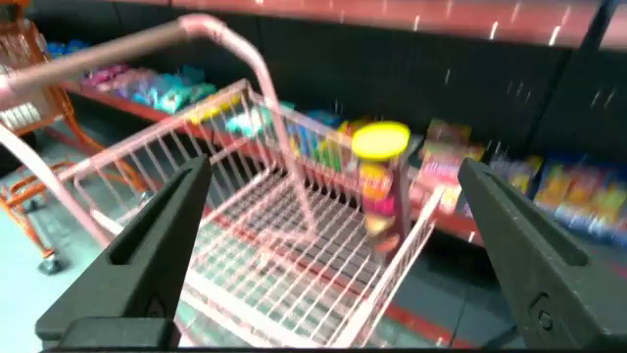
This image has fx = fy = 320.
(1) How far does the camera sit from point 573,256? Round it.
Solution: Close to 8 centimetres.
(2) How far do you reckon point 335,62 is from point 438,331? Round it.
Solution: About 83 centimetres apart.
(3) What's the straight distance from point 117,251 over to point 186,239? Round it.
Solution: About 2 centimetres.
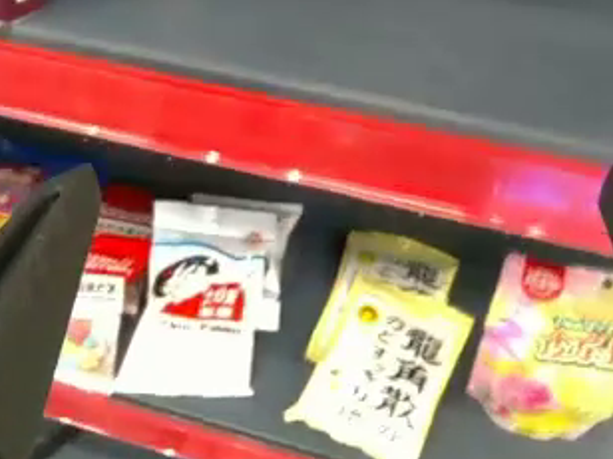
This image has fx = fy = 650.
(4) How far does the camera sit from point 225,118? Round it.
Solution: Close to 33 centimetres.
(5) How far do you reckon point 192,350 is from point 211,62? Round it.
Solution: About 41 centimetres apart.
(6) What's the straight distance from point 349,255 over to point 225,118? Round it.
Solution: About 46 centimetres.
